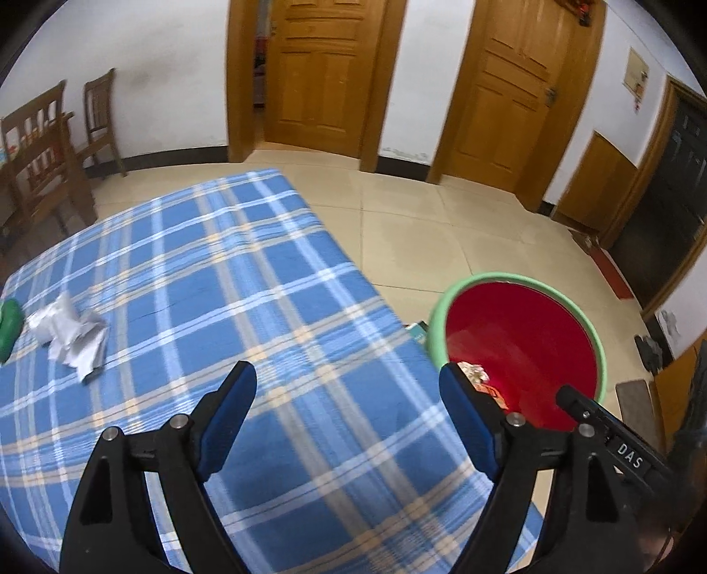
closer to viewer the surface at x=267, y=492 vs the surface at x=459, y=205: surface at x=267, y=492
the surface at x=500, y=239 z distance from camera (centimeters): 136
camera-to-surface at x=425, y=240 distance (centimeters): 123
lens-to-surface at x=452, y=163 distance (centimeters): 173
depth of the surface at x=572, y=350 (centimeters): 28
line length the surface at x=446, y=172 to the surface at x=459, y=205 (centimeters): 45
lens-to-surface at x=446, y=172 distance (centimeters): 180
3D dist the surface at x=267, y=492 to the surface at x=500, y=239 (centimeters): 159
